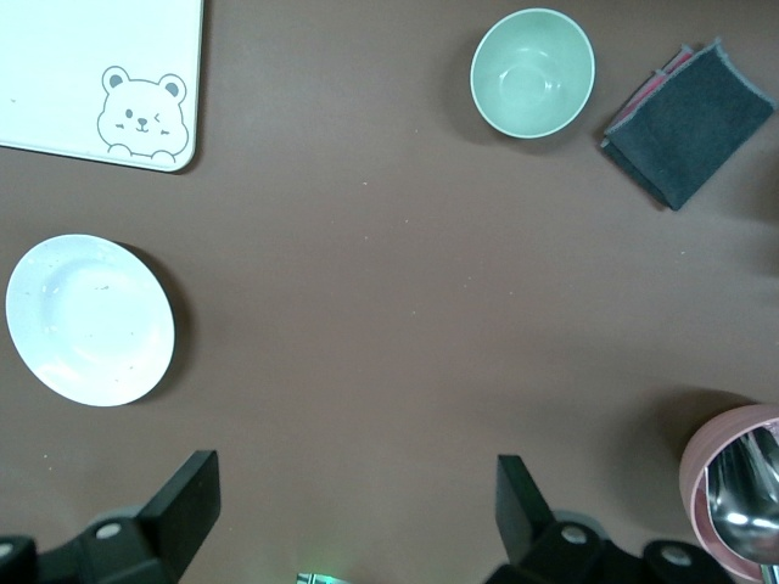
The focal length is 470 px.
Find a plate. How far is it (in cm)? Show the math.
Pixel: (88, 309)
Edge pixels: (25, 255), (155, 385)
Apparent size = √((155 − 25)² + (385 − 255)²) = 184 px
True size ≈ 22.8 cm
Distance = focal length × true size / apparent size = 470 × 22.8 / 184 = 58.2 cm
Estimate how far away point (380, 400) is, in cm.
60.3
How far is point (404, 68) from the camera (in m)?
0.518
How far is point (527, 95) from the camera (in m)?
0.502
